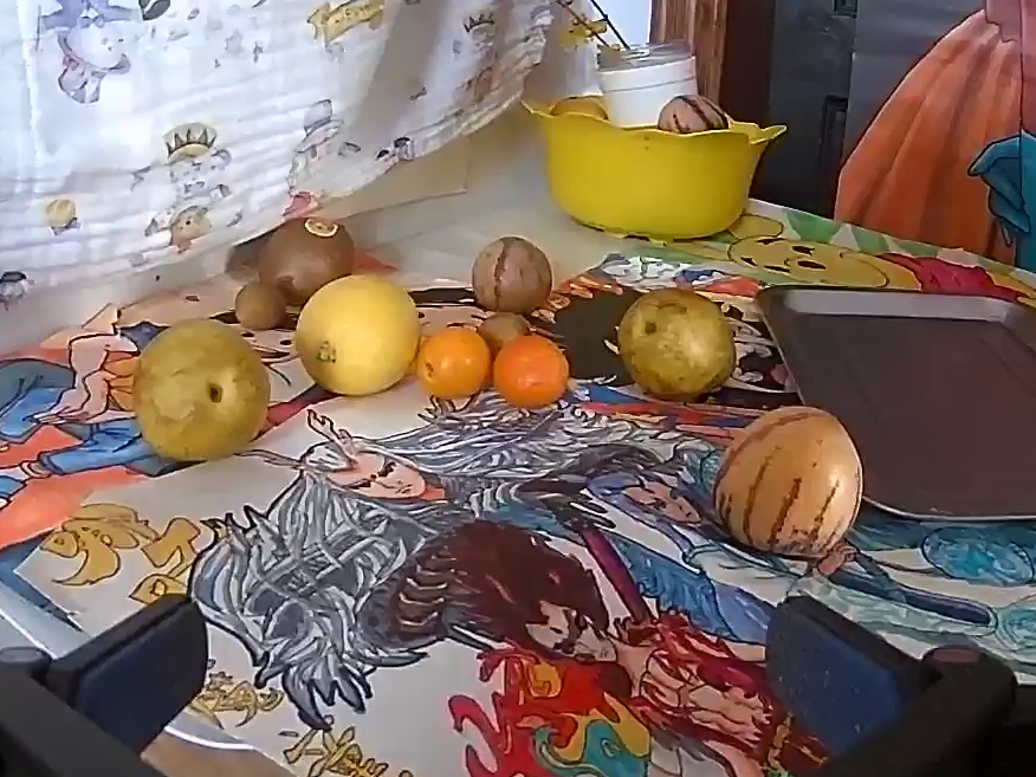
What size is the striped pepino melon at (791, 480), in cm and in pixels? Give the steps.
Actual size ≈ 5.2 cm
Edges: (765, 554), (818, 410)
Apparent size = √((818 - 765)² + (554 - 410)²) = 153 px
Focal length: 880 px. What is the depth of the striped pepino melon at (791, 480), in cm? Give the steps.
Distance = focal length · actual size / apparent size = 880 · 5.2 / 153 = 29.9 cm
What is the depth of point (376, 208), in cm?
62.4
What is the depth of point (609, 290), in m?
0.572
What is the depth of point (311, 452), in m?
0.340
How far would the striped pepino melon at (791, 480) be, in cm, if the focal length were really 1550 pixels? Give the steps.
Distance = focal length · actual size / apparent size = 1550 · 5.2 / 153 = 52.7 cm
